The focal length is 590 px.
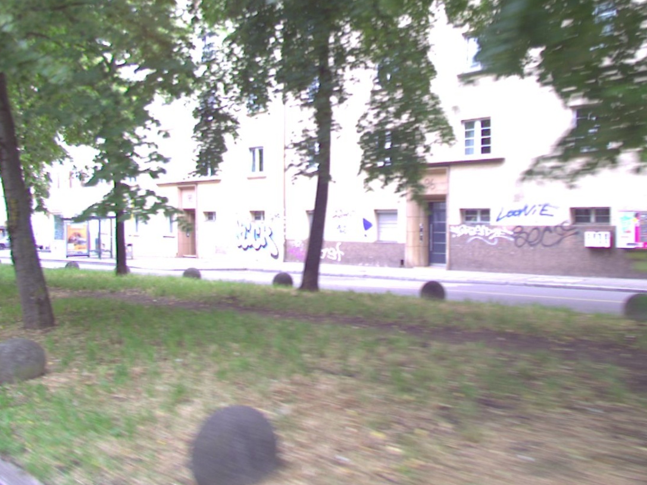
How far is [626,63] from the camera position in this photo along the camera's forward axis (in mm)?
3185

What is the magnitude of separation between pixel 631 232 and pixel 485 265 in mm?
5023

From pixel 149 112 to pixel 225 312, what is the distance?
8.68ft

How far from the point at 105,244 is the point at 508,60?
39.9 meters

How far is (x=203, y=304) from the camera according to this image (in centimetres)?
999

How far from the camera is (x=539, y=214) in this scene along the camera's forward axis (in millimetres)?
18491

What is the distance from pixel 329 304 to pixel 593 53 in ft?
20.0

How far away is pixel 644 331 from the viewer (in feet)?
20.8

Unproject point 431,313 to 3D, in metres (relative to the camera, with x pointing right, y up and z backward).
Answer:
(1.43, -0.91, -7.68)

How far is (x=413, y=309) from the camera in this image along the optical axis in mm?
8136

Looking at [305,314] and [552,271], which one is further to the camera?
[552,271]

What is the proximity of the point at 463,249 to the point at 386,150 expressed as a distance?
41.6ft

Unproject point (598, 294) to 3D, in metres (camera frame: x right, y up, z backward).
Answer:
(6.22, -1.15, -13.02)

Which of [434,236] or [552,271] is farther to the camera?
[434,236]

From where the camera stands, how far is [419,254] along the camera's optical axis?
22481mm

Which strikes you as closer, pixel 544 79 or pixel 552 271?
pixel 544 79

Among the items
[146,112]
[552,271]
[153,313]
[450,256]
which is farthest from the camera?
[450,256]

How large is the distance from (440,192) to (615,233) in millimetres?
6405

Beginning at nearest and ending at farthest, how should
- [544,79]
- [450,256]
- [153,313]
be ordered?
1. [544,79]
2. [153,313]
3. [450,256]

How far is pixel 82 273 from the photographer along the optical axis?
17533 millimetres

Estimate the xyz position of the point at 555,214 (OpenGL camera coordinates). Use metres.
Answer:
(7.28, 0.86, -18.13)

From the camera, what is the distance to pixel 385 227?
2336cm

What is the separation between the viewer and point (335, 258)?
2505cm
